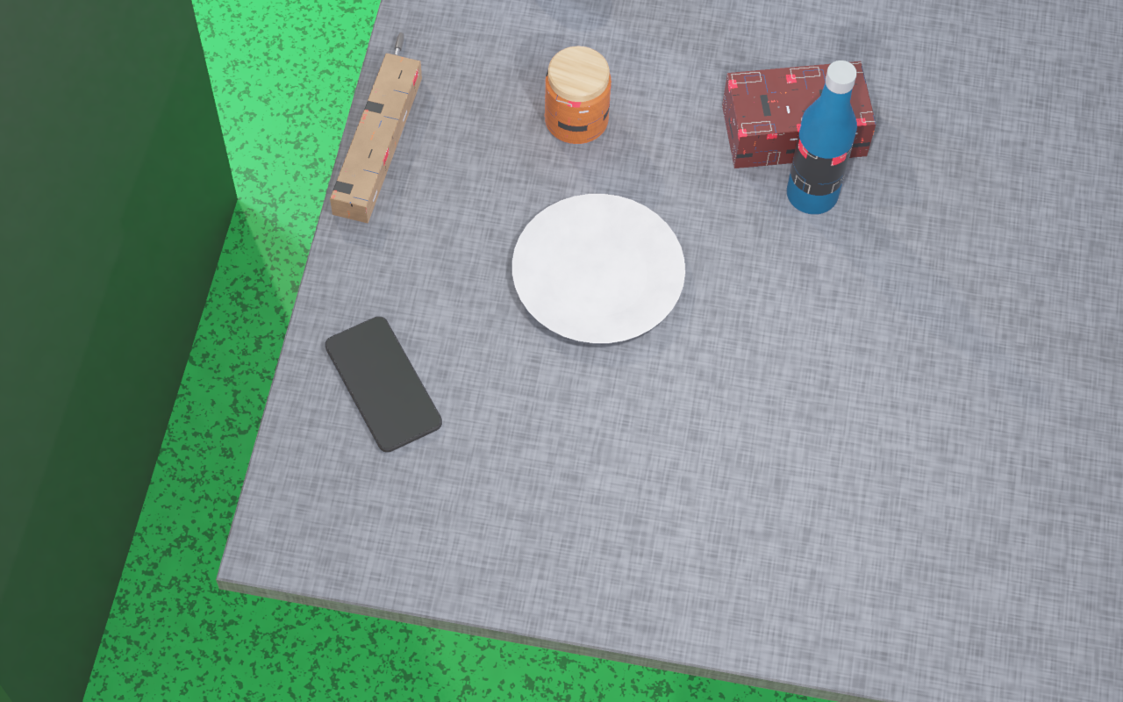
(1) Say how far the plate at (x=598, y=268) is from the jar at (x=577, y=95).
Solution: roughly 19 cm
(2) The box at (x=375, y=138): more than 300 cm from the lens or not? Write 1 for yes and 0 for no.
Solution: 0
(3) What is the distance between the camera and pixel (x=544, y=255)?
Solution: roughly 220 cm
